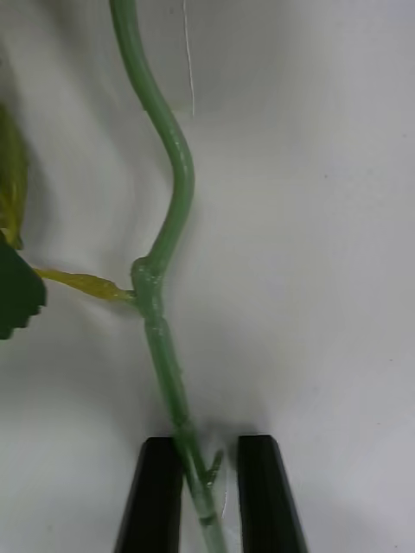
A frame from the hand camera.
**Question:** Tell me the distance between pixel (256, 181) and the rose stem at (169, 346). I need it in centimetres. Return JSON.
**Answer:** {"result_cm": 4.7}

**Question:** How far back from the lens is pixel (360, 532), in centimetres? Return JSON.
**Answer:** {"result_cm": 10.9}

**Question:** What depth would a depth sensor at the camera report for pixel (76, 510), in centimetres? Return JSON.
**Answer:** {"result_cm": 10.2}

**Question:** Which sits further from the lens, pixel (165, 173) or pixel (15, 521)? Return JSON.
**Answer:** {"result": "pixel (15, 521)"}

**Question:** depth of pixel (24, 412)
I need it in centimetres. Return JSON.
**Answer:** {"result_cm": 9.4}

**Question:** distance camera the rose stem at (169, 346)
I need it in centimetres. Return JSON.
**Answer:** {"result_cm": 8.9}

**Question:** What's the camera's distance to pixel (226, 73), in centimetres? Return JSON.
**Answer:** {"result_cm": 7.3}

